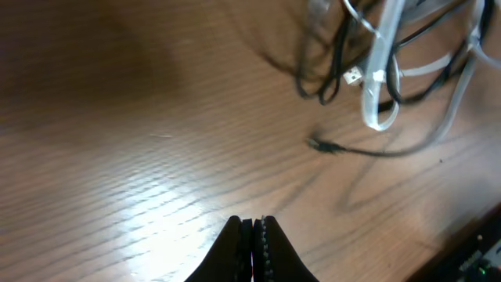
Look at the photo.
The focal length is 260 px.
What is the projected distance from the fingertips to the black plug near (321, 144) along the approach direction?
(A) 0.506 m
(B) 1.024 m
(C) 0.250 m
(D) 0.124 m
Answer: (D)
hand lined up w/ the black plug near (321, 144) to within 0.03 m?
(A) Yes
(B) No
Answer: (B)
